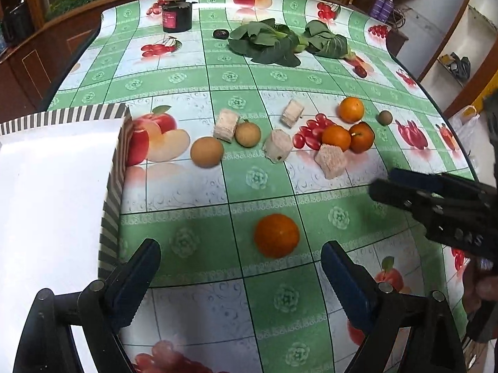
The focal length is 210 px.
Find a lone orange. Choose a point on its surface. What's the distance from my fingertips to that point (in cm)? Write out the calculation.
Where the fingertips would meet: pixel (240, 243), depth ≈ 13.1 cm
Lone orange: pixel (277, 235), depth ≈ 14.1 cm
Ahead = object depth - fingertip depth = 14.1 - 13.1 = 1.0 cm
Right of the fingertips ≈ 2.5 cm
Down from the fingertips ≈ -0.2 cm
Total distance = √(ahead² + right² + down²) = √(1.0² + 2.5² + (-0.2)²) = 2.7 cm
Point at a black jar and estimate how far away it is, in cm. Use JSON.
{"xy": [176, 17], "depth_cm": 27.9}
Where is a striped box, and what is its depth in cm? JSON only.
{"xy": [115, 183], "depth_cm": 14.4}
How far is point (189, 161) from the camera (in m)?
0.188
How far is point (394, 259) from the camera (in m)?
0.165
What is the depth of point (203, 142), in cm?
17.3
